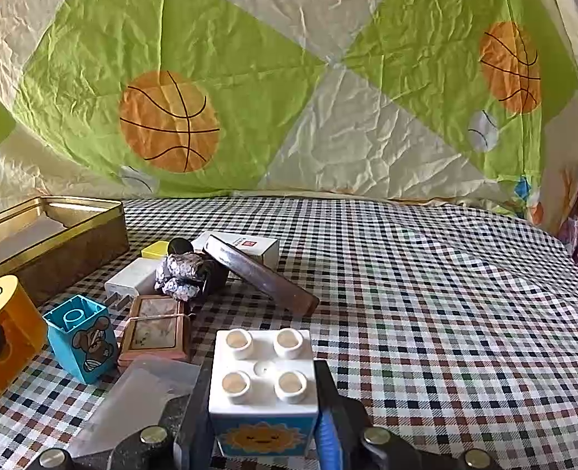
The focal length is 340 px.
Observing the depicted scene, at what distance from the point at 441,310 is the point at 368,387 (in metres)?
0.112

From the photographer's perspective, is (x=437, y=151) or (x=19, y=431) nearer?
(x=19, y=431)

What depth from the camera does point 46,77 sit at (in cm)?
41.4

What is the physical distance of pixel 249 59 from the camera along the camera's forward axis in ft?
1.432

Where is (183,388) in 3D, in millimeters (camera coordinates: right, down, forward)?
(-52, 75, 150)

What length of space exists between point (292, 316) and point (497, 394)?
6.05 inches

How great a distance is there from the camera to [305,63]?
441mm

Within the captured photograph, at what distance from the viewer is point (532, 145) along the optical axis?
1.507 ft

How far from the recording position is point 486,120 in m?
0.463

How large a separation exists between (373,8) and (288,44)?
141mm

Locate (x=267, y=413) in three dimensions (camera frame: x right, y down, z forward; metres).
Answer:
(-0.005, 0.048, 0.083)

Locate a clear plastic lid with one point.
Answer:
(141,394)

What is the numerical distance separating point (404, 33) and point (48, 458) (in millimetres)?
562

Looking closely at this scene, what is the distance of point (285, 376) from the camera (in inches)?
3.53

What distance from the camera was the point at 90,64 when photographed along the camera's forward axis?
0.417 m

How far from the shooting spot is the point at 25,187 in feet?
1.638

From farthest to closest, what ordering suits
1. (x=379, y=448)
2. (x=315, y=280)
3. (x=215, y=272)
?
(x=315, y=280) > (x=215, y=272) > (x=379, y=448)

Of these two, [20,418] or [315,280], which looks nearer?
[20,418]
